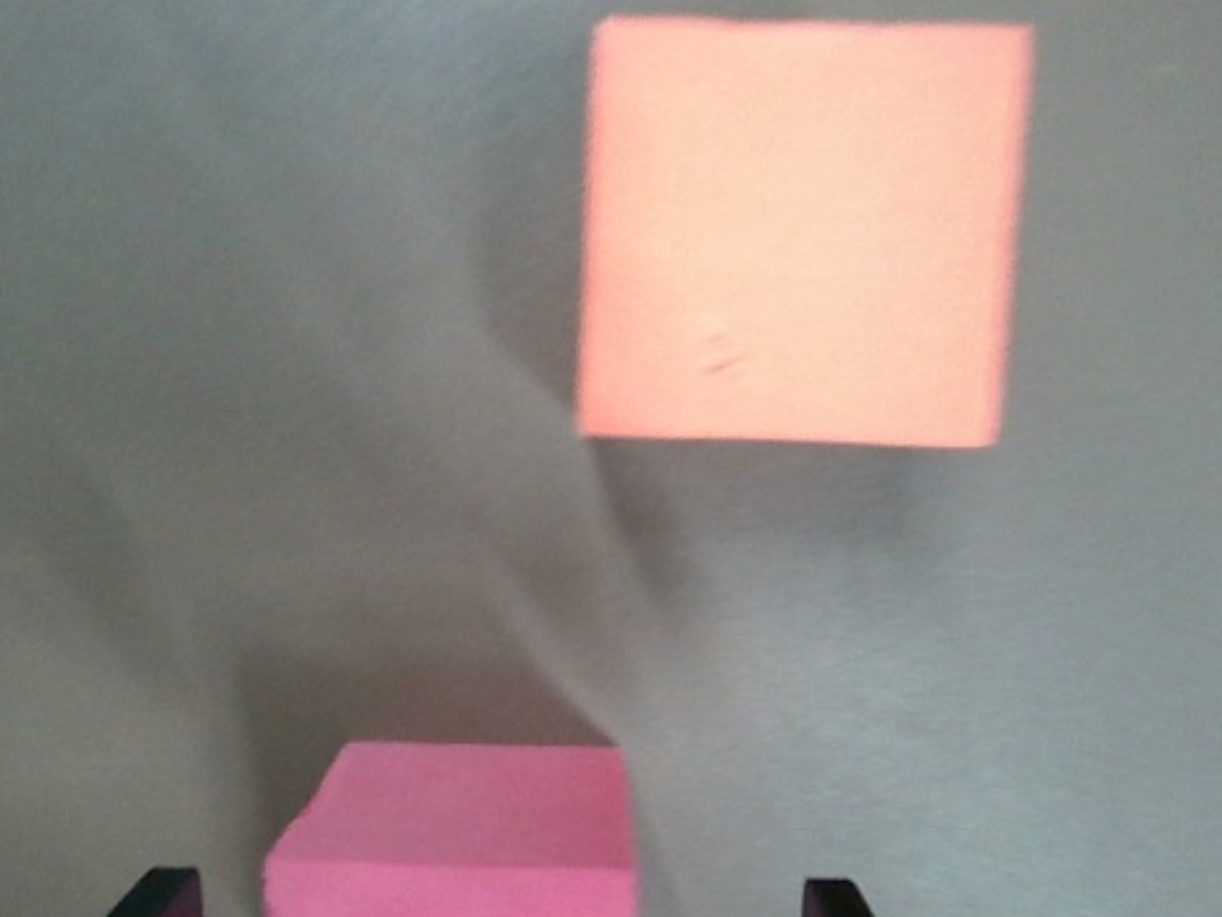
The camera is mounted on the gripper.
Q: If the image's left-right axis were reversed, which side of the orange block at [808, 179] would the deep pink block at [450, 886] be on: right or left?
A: right
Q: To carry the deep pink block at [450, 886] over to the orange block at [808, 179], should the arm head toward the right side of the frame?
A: yes
